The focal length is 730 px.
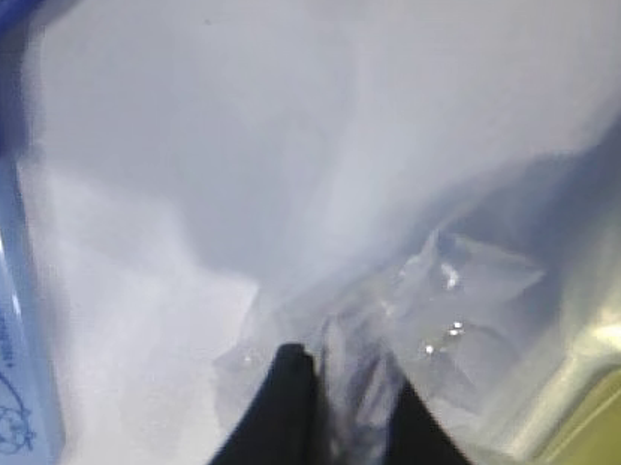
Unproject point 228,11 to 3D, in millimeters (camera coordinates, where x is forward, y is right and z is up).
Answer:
(120, -13, 36)

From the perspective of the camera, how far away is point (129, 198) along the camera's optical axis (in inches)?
5.24

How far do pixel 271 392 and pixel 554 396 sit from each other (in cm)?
7.6

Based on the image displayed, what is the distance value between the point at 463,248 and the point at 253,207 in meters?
0.040

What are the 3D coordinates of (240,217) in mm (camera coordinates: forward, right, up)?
(134, -13, 3)

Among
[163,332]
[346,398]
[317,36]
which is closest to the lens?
[346,398]

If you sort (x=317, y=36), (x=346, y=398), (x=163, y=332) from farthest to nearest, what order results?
(x=163, y=332)
(x=317, y=36)
(x=346, y=398)

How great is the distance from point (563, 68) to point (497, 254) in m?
0.036

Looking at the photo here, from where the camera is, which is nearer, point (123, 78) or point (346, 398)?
point (346, 398)

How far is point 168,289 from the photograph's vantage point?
0.140 metres

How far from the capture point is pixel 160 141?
12.9 centimetres

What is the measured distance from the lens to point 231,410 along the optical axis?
0.151 metres

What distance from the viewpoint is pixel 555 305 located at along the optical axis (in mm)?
143

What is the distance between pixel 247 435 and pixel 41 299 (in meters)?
0.068

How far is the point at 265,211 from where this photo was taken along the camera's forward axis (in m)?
0.134

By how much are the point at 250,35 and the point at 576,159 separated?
0.062m

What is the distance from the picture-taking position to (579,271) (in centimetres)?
14.0

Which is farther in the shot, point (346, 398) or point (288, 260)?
point (288, 260)

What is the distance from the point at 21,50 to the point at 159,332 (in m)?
0.057

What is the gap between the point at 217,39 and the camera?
0.122 meters

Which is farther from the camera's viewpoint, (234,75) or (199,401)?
(199,401)

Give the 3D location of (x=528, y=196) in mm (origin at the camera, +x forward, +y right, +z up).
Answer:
(133, 40, 7)

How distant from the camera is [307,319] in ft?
0.468
